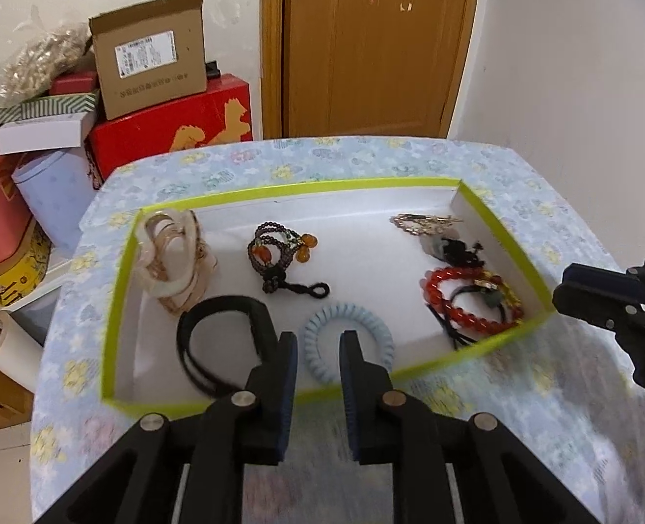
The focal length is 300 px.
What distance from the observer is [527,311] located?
18.5 cm

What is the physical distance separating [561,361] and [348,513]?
182mm

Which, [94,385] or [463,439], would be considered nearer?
[463,439]

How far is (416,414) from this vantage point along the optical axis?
0.070m

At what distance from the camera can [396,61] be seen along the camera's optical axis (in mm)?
877

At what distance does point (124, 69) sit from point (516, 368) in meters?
0.759

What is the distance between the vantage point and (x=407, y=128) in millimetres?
1142

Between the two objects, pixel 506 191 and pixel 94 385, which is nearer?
pixel 94 385

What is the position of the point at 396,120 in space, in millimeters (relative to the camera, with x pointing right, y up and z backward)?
(298, 563, -1085)

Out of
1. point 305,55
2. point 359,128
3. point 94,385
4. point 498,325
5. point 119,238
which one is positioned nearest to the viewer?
point 94,385

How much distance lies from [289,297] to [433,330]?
0.095 meters

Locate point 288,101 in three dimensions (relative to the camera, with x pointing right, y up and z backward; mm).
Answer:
(-101, 484, -816)

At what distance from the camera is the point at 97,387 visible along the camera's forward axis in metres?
0.136

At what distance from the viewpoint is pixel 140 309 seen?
17.5 cm

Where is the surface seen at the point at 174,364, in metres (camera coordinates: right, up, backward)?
(-0.087, -0.060, -0.154)

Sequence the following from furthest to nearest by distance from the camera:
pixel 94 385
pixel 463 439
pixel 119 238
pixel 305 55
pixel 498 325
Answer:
1. pixel 305 55
2. pixel 119 238
3. pixel 498 325
4. pixel 94 385
5. pixel 463 439

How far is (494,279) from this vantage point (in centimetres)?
20.4

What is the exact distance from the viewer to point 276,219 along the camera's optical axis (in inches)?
9.25

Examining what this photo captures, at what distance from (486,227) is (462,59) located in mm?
1240

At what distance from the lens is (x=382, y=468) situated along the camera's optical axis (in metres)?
0.125

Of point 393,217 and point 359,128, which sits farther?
point 359,128

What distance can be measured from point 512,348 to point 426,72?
1174 millimetres

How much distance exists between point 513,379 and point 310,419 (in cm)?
13.2
